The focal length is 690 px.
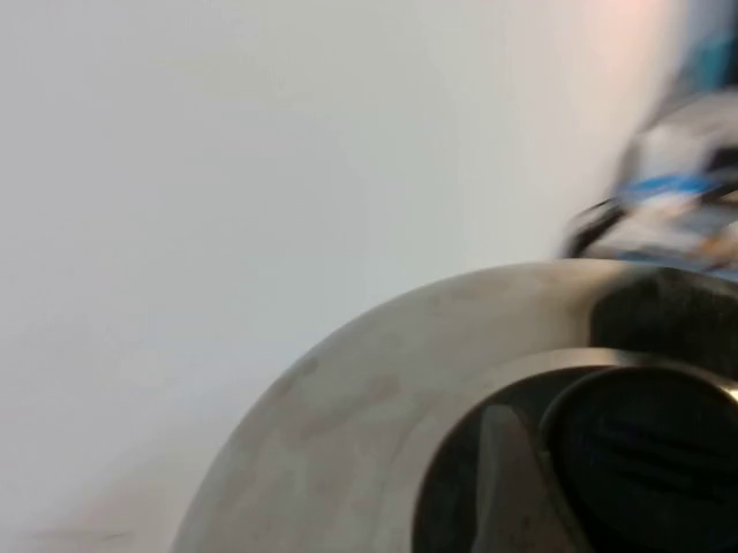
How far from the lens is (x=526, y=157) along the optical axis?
80.2 centimetres

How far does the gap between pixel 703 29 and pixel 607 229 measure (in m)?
0.696

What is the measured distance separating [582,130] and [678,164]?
49.0 cm

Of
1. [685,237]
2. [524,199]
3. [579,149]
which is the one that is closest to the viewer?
[524,199]

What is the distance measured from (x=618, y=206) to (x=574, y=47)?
1.335 feet

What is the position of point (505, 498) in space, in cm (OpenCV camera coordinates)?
(1.7, 2.5, 8.3)

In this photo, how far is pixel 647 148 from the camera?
4.271ft

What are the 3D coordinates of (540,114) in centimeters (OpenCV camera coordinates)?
(20.5, -20.1, 81.6)

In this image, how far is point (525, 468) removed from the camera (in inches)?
3.54

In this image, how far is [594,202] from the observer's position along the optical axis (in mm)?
1087

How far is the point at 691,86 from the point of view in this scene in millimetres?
1512

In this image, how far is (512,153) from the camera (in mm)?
770

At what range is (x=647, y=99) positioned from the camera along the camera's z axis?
121.7 centimetres

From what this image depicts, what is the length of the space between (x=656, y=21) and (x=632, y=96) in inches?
5.36

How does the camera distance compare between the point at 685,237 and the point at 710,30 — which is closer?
the point at 685,237

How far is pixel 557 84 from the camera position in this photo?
0.842 meters

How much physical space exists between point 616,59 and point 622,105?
4.03 inches

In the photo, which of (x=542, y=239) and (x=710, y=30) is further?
(x=710, y=30)

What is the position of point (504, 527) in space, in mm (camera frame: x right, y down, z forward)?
(15, 27, 77)

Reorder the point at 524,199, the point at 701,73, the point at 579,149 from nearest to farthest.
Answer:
1. the point at 524,199
2. the point at 579,149
3. the point at 701,73

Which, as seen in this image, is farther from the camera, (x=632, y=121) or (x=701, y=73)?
(x=701, y=73)

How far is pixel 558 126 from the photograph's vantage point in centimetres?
87.1

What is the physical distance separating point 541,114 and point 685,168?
26.05 inches
